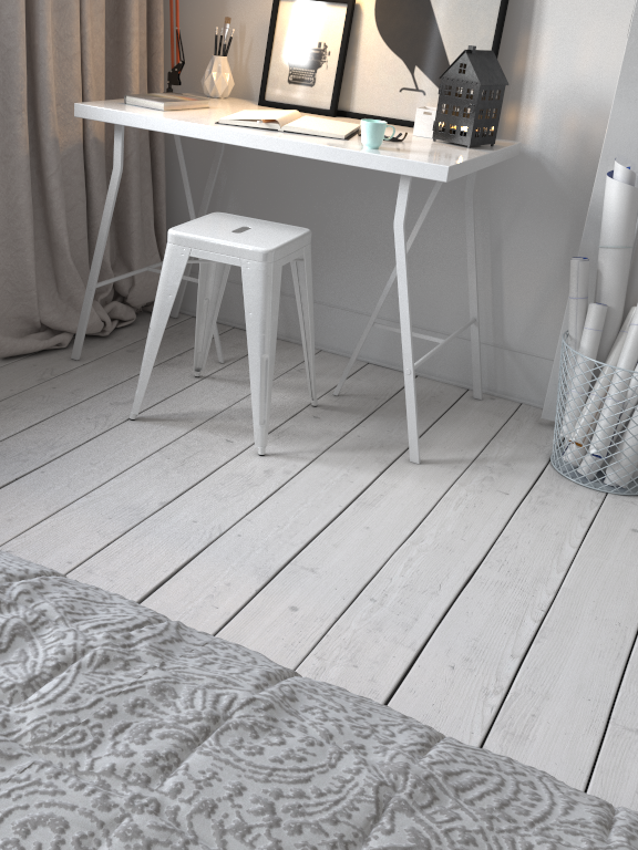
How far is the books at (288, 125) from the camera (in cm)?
265.0
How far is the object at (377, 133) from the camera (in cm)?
242.0
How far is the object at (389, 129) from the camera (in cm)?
257.2
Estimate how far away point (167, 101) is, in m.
2.828
